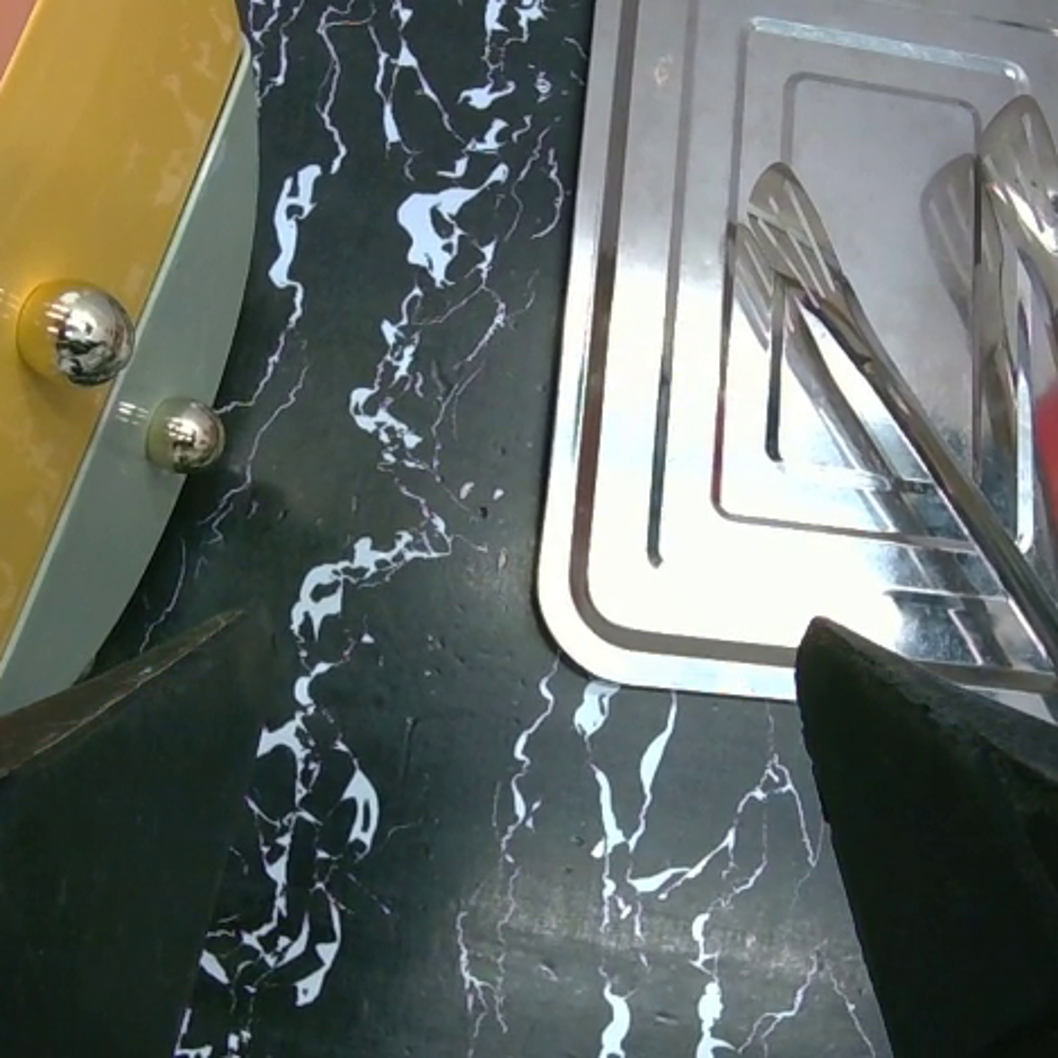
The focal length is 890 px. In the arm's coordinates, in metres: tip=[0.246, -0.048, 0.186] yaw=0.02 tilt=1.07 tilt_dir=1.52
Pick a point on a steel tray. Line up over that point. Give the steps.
Steel tray: at (709, 522)
Where the gripper would land: (477, 666)
Offset right in the image ≈ 0.087 m
Offset up in the image ≈ 0.055 m
Image right, in the arm's axes = (cos(yaw), sin(yaw)) = (cos(0.02), sin(0.02)) = (1.000, 0.020)
Image up, in the arm's axes = (-sin(yaw), cos(yaw)) = (-0.020, 1.000)
Move = offset right × image right + offset up × image up = 0.087 × (1.000, 0.020) + 0.055 × (-0.020, 1.000) = (0.086, 0.057) m
New position = tip + move = (0.246, -0.048) + (0.086, 0.057) = (0.332, 0.009) m
Length of the move = √(0.086² + 0.057²) = 0.103 m
Lined up before the move (within 0.02 m)? 0.103 ≥ 0.02, so no
